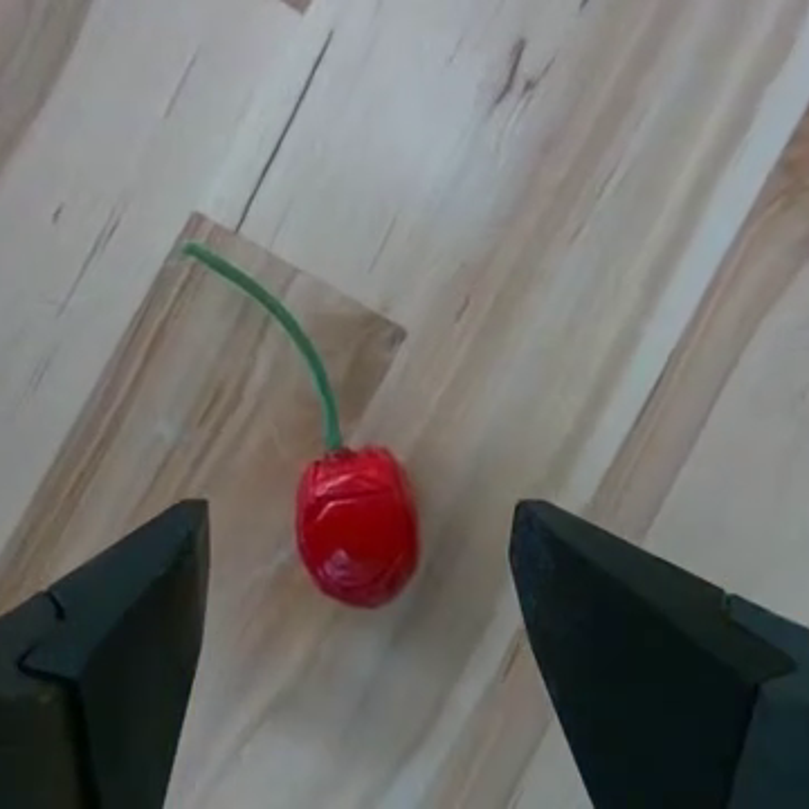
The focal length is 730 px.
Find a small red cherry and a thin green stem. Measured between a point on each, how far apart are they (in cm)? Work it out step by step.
Small red cherry: at (356, 517), depth ≈ 12.0 cm
Thin green stem: at (196, 250), depth ≈ 12.8 cm
Gap across the image ≈ 5.4 cm
Depth gap = 12.8 - 12.0 = 0.8 cm
Total distance = √(gap across the image² + depth gap²) = √(5.4² + 0.8²) = 5.5 cm
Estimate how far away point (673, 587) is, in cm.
7.6
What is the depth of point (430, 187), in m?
0.130
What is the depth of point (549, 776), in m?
0.135
